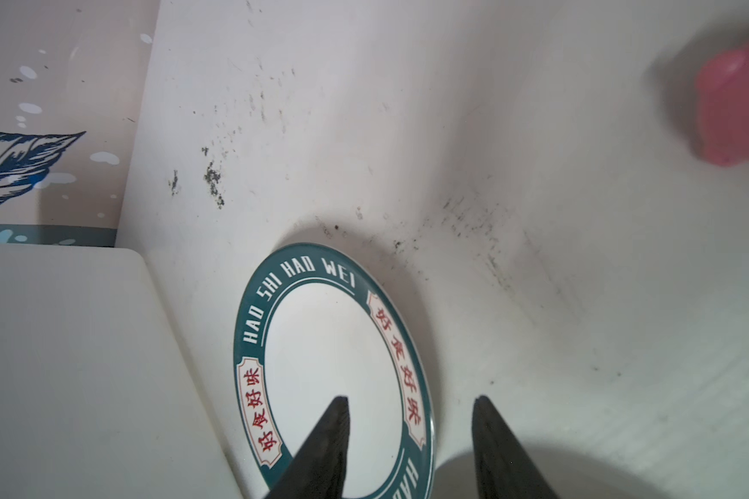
The lettered plate located at x=322, y=336: left or right of the hand?
=> left
Along the gripper's axis, how far is the lettered plate located at x=322, y=336 ahead of the jaws in meters?
=> 0.092 metres
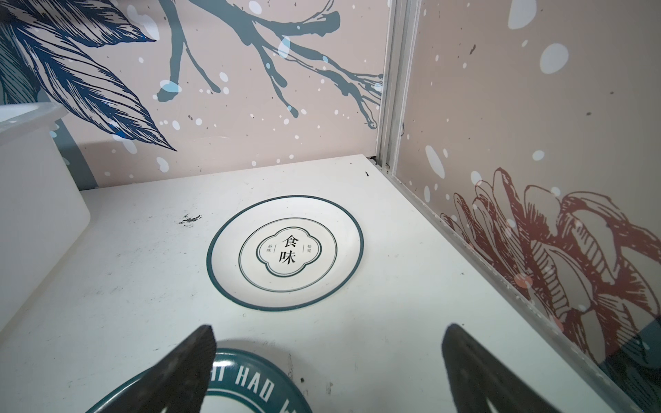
The thin-ringed white plate located at x=285, y=253: left or right of the hand?
=> left
Along the gripper's axis, how far is the thin-ringed white plate located at x=285, y=253 ahead of the jaws in meters?
=> 0.169 metres
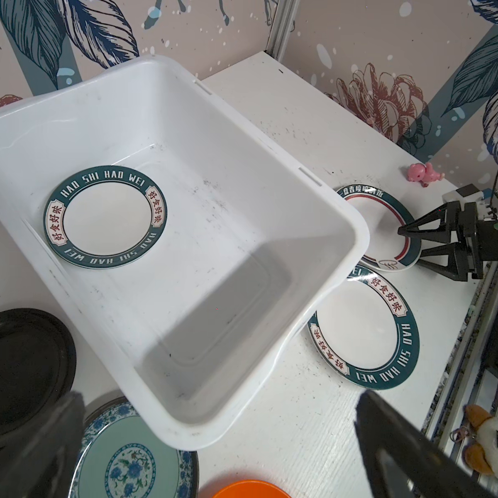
The black plate located at x=3, y=372: left or right of the hand?
=> left
Along the gripper's axis, how far is the plastic bin located at x=189, y=318 ahead of the jaws in meters?
=> 0.253 metres
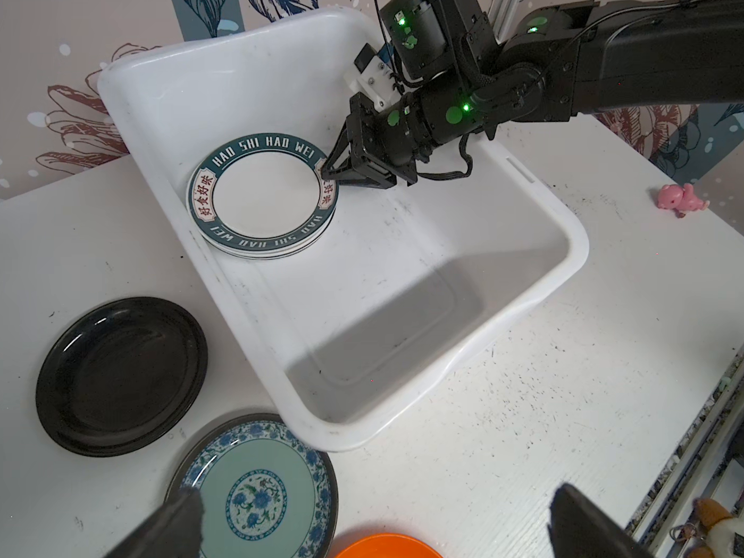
The teal-blue floral plate located at x=266, y=486: left or right of the hand?
=> left
Along the gripper's axis, how far is the teal-blue floral plate located at x=266, y=486 ahead of the jaws in meters?
=> 0.168 metres
